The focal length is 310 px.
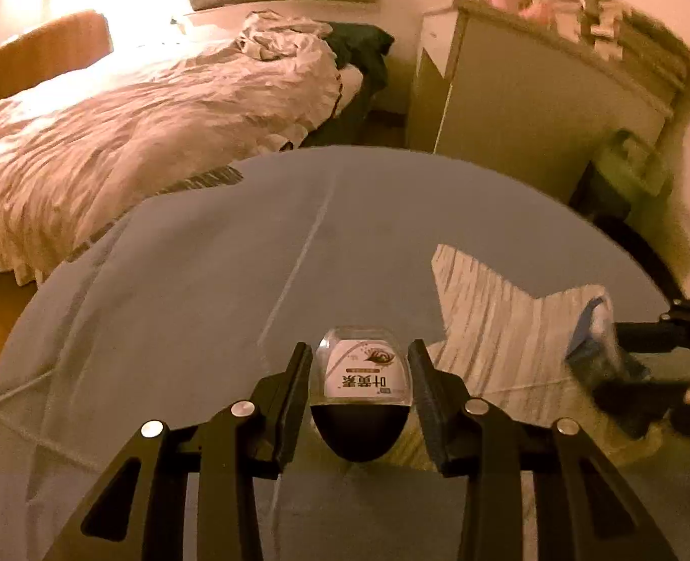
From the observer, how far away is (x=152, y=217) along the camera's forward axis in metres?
0.182

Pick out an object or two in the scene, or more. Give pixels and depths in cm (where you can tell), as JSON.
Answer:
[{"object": "round glass worktop", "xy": [216, 265]}, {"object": "small bottle", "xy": [363, 391], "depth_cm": 10.7}, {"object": "bed", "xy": [141, 114], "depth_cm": 44.2}]

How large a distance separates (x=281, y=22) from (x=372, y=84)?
0.568 m

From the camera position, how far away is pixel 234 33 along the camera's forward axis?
1333 millimetres

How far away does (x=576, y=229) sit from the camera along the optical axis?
0.773ft

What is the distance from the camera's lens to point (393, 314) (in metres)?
0.161

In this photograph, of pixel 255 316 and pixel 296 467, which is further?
pixel 255 316

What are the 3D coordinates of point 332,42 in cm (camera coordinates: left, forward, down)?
(6.8, 102.2, -99.4)

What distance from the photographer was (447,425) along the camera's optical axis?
0.246 feet

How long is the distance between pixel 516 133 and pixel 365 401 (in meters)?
0.661

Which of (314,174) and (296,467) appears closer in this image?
(296,467)

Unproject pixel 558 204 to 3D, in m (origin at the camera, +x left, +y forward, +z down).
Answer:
(-0.221, 0.260, -0.079)

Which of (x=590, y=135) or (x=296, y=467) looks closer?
(x=296, y=467)

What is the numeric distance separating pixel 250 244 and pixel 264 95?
1.746ft

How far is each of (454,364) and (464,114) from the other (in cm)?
58.1

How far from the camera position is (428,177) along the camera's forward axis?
0.252 m

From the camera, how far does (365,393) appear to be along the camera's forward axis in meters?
0.106

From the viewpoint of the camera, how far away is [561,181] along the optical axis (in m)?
0.578
